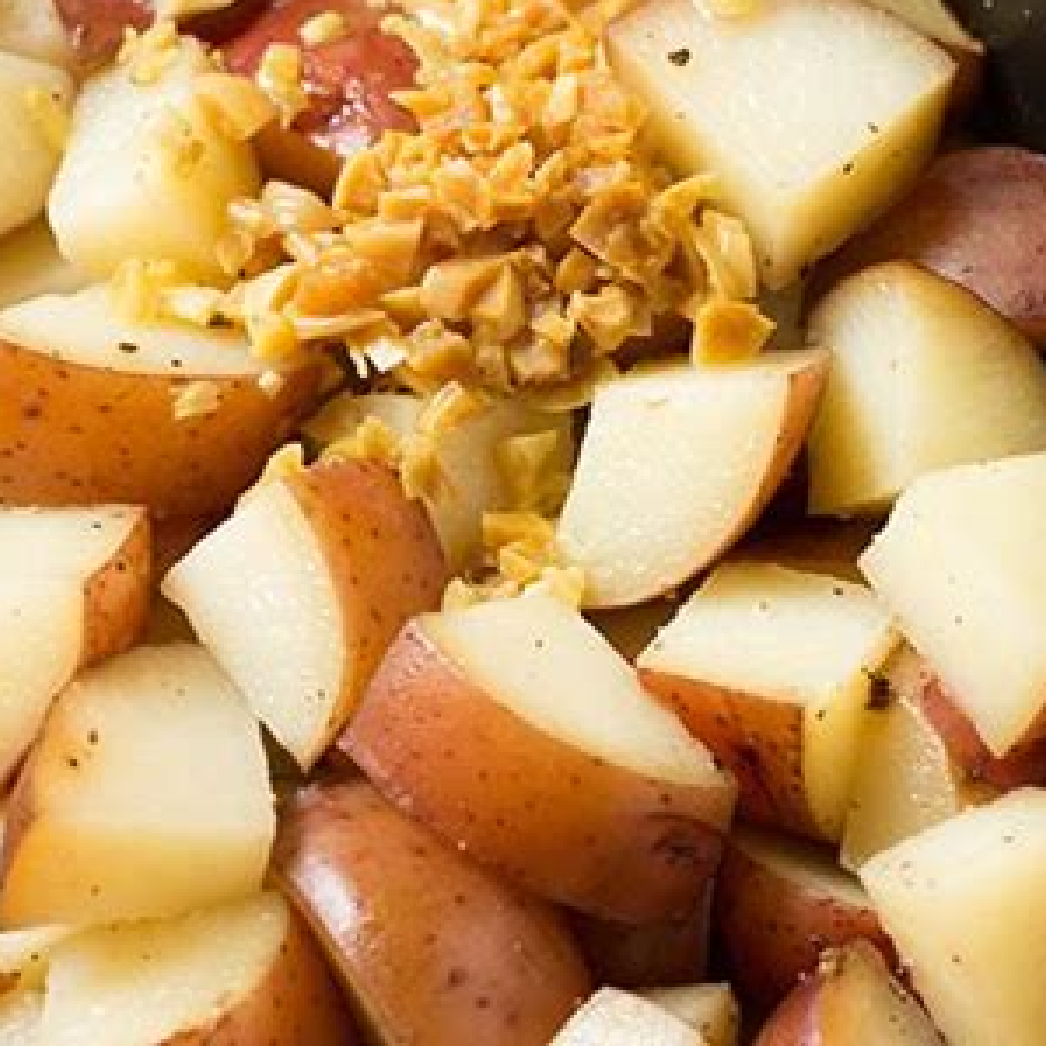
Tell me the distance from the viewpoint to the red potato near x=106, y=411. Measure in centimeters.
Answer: 67.5 centimeters.
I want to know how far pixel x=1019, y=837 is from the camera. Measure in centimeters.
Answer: 63.9 centimeters.
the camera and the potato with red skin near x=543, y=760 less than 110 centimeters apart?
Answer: Yes.
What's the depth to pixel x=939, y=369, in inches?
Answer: 27.0 inches.
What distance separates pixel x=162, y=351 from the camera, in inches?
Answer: 26.8 inches.
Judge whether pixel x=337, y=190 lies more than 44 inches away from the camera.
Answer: No.
